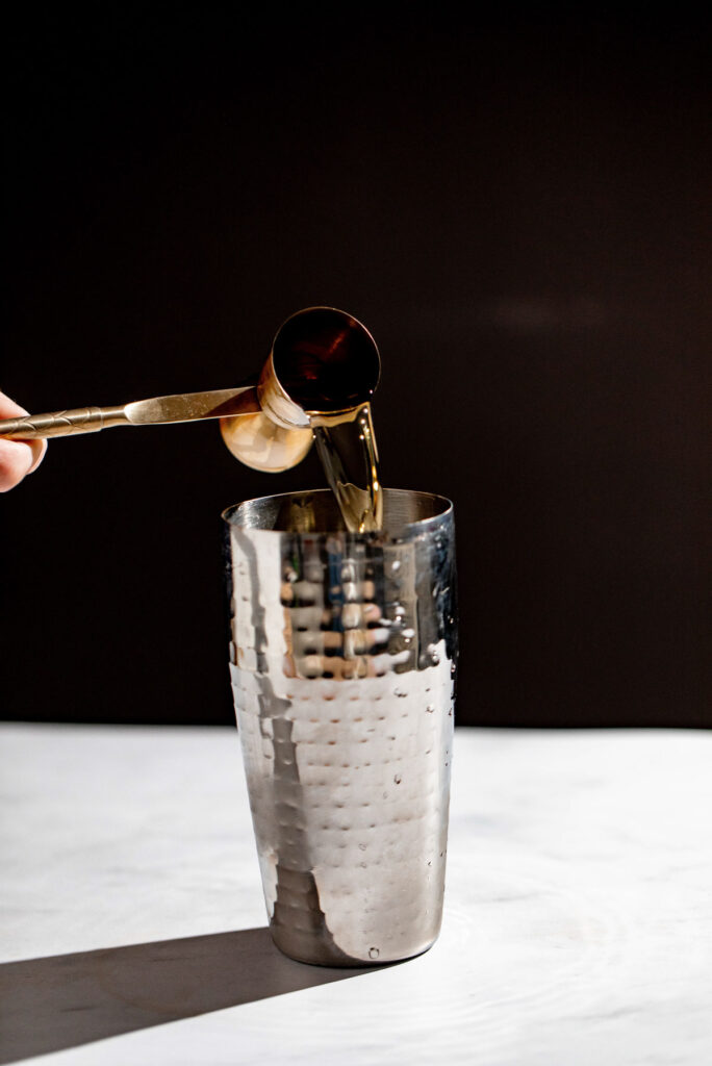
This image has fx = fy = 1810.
What width must the gripper clear to close on the pouring liquid stream?
Answer:
about 20 mm
Whats the length of the pouring liquid stream
Answer:
about 46 mm
